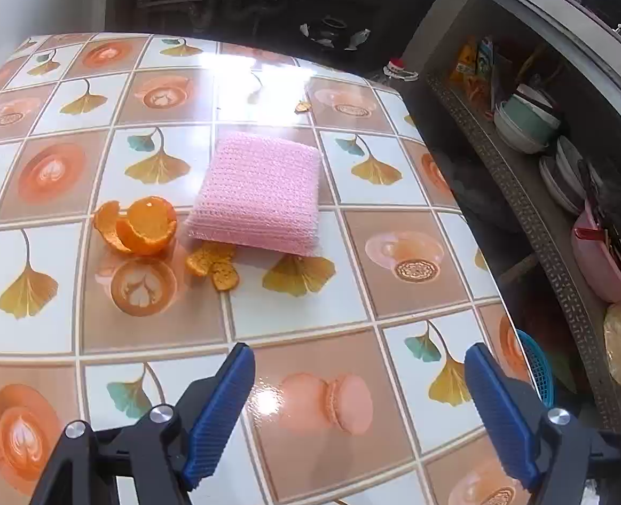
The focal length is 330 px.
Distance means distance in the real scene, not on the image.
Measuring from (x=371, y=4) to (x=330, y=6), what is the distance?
16.9 centimetres

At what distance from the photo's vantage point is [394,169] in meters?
0.31

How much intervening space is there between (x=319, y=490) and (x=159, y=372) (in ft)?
0.37

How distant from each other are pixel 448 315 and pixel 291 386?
136mm

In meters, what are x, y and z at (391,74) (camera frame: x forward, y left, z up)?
(0.826, -0.215, 0.516)

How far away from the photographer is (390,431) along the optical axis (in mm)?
181

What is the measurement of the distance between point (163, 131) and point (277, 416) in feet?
0.79

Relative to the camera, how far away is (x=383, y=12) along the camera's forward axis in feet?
3.45

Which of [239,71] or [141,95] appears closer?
[141,95]

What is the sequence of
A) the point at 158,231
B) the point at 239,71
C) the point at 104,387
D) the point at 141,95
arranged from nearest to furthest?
the point at 104,387 → the point at 158,231 → the point at 141,95 → the point at 239,71

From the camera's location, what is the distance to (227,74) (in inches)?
12.59

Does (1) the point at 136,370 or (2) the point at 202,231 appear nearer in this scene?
(1) the point at 136,370

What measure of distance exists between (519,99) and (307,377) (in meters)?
0.82

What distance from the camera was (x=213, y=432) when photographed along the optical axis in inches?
3.06

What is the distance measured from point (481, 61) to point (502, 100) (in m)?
0.13

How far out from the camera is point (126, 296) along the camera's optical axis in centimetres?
18.0

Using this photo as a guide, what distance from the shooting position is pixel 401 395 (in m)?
0.20

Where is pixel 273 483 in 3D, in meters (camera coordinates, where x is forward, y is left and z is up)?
(0.148, 0.025, -0.126)

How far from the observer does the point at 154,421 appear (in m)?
0.07

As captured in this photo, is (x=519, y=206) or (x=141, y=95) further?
(x=519, y=206)

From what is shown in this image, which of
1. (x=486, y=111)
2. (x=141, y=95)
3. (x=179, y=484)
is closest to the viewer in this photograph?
(x=179, y=484)

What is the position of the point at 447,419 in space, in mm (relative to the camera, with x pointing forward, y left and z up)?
(192, -92, -116)

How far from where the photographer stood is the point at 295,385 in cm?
18.3
